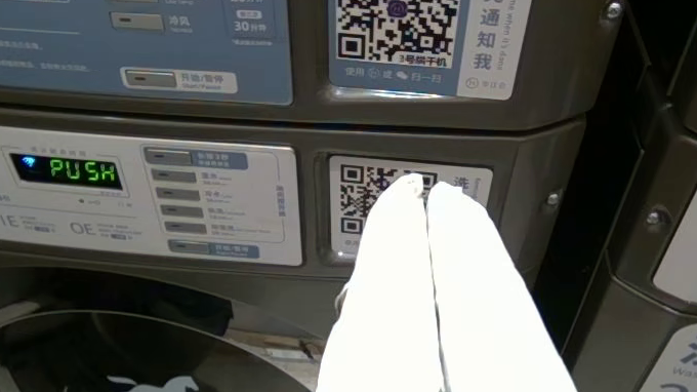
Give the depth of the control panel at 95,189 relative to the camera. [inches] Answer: approximately 17.8 inches
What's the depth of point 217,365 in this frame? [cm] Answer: approximately 63.8 centimeters
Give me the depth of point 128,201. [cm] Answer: approximately 45.6 centimeters
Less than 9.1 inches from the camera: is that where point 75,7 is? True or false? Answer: false
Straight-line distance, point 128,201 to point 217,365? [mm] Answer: approximately 243 millimeters
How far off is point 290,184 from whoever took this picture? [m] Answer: approximately 0.436 meters
